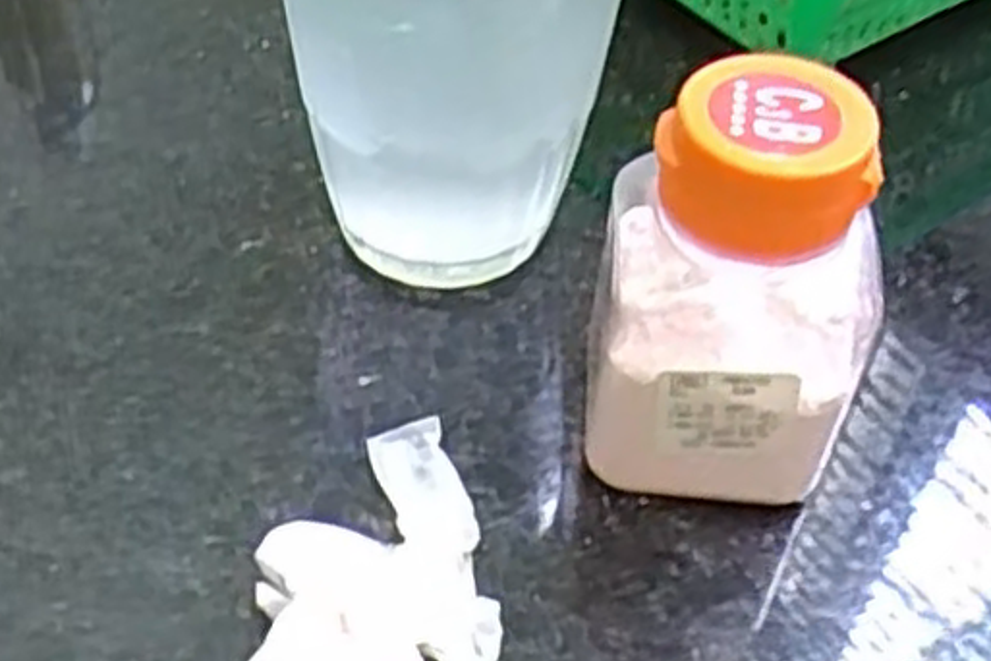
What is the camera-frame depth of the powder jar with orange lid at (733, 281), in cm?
21.0
